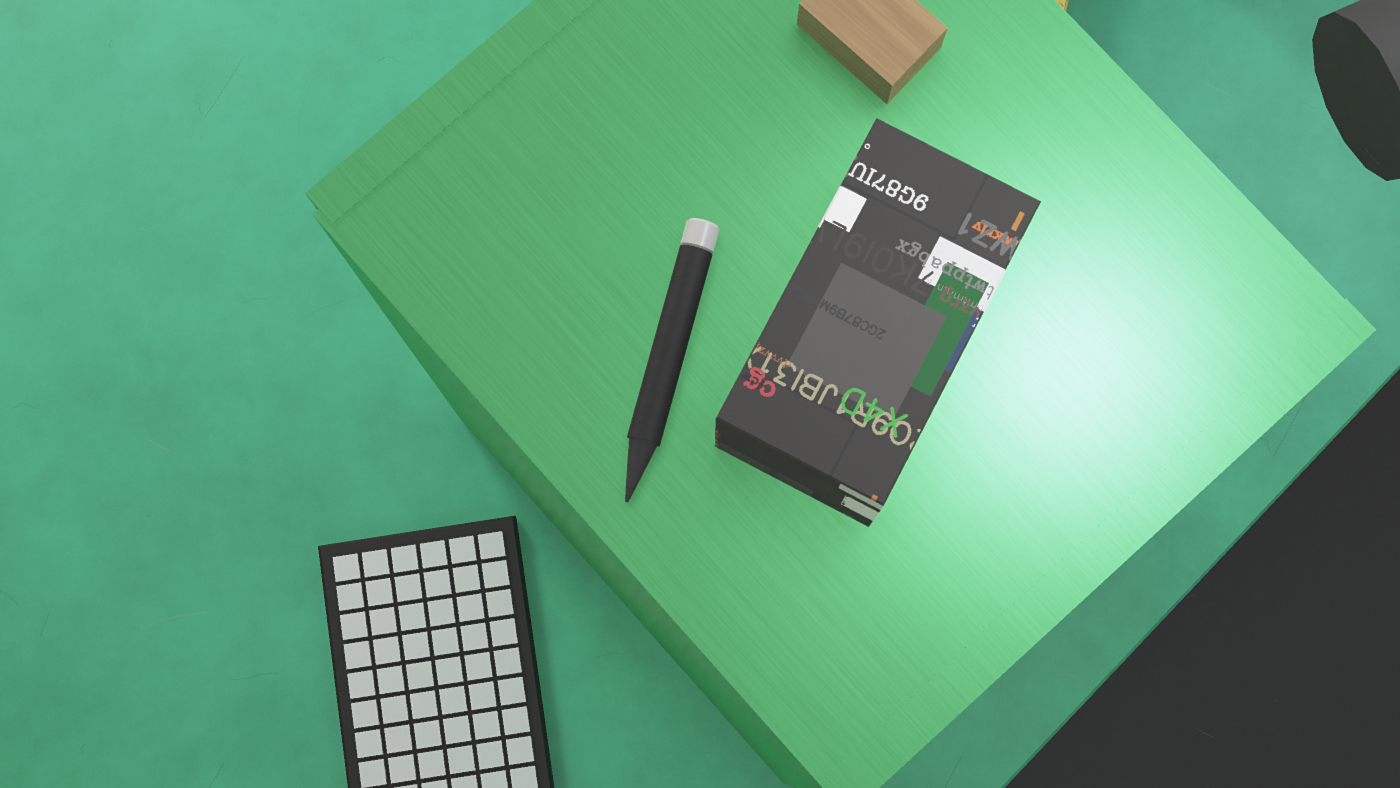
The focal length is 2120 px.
the block at (875, 38) depth (inches): 34.0
the marker at (669, 347) or point (501, 628) nearer camera: marker at (669, 347)
point (1054, 301) z-depth (inches): 34.2
the box at (873, 322) depth from viewpoint (inches): 31.2
est. distance the marker at (669, 347) to point (527, 541) (inches): 22.3
